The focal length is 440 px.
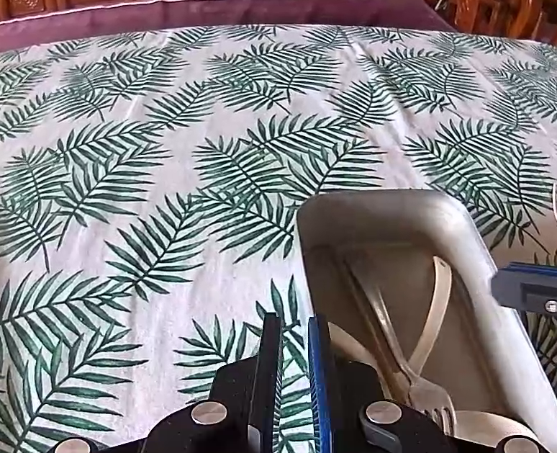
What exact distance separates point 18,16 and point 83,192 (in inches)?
47.28

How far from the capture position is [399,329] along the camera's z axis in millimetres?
285

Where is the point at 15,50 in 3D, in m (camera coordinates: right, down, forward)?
(-0.452, -0.295, 0.616)

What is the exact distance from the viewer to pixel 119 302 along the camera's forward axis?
296mm

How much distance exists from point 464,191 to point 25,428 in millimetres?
408

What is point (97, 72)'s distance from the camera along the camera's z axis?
54.7 cm

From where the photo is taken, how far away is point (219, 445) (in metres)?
0.078

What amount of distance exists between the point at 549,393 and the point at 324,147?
0.306 metres

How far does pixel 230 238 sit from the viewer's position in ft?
1.124

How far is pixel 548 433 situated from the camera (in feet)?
0.617

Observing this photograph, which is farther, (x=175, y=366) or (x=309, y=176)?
(x=309, y=176)

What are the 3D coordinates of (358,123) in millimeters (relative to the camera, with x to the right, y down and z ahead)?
(86, -111, 466)

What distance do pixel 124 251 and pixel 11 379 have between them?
0.433 feet

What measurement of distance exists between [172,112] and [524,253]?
38.5cm

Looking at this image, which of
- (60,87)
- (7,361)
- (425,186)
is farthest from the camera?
(60,87)

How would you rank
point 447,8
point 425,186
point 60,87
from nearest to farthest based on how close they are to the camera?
point 425,186
point 60,87
point 447,8

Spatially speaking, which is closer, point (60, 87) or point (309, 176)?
point (309, 176)

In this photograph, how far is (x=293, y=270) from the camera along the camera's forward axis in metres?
0.322

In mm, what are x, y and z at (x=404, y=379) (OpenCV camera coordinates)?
(72, 89, 240)

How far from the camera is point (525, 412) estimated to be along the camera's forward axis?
8.42 inches

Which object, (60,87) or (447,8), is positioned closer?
(60,87)

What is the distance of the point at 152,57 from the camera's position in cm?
57.8

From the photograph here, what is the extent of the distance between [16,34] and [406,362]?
126.4 centimetres
